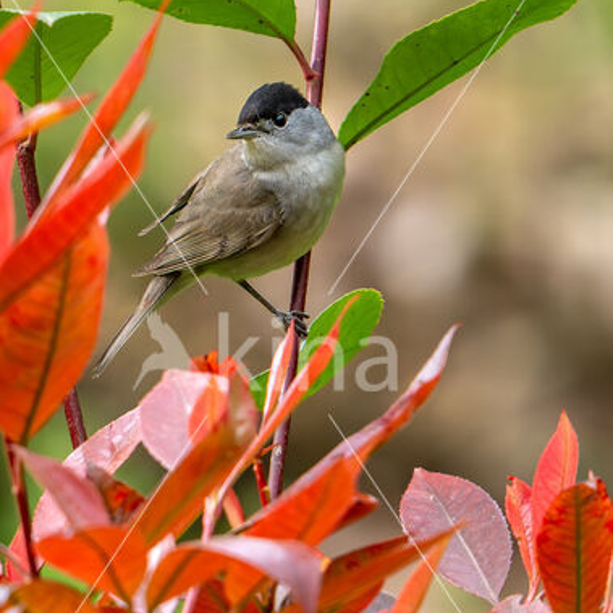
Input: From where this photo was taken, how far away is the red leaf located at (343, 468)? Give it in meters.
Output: About 0.545 meters from the camera.
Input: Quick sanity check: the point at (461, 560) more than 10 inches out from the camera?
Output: yes
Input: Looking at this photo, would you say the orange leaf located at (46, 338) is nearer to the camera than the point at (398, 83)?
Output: yes
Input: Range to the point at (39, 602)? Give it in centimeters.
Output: Roughly 54.0 centimeters from the viewpoint.
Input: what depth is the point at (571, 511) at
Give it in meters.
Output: About 0.602 meters from the camera.
